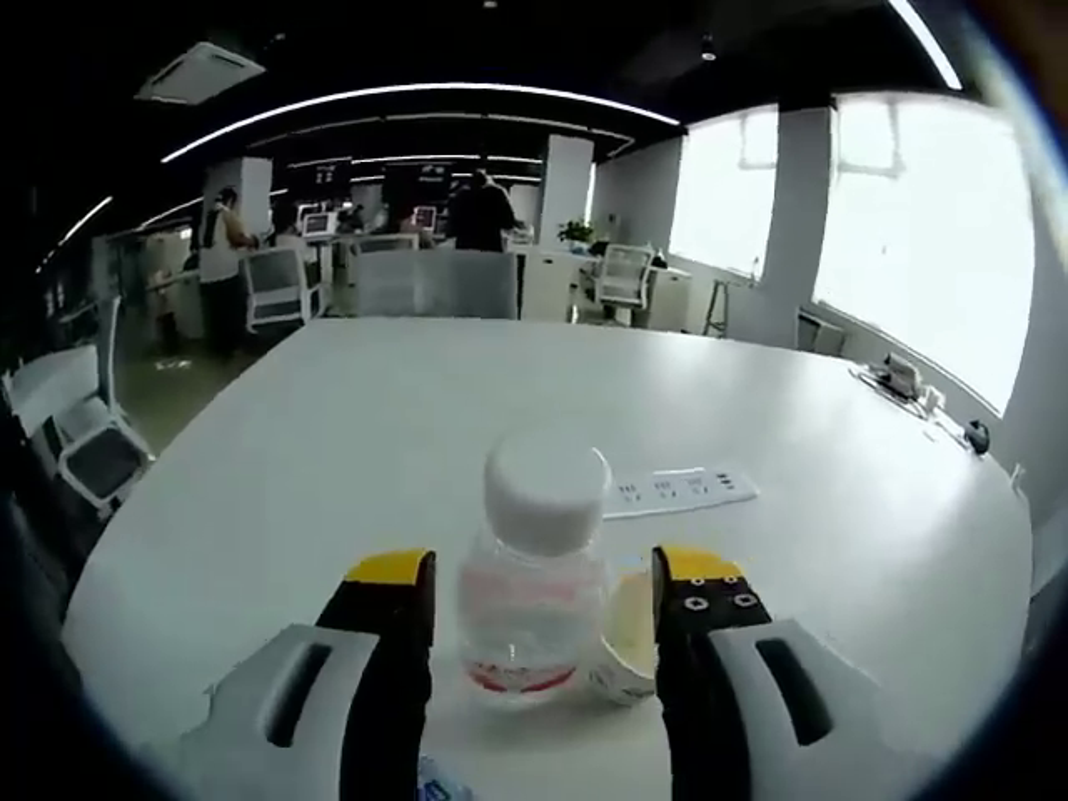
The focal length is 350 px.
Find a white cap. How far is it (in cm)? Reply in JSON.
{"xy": [546, 476], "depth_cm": 8.2}
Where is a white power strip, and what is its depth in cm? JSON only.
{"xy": [698, 488], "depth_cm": 35.0}
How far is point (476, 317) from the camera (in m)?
0.89
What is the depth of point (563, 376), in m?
0.57
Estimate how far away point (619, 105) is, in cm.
296.9
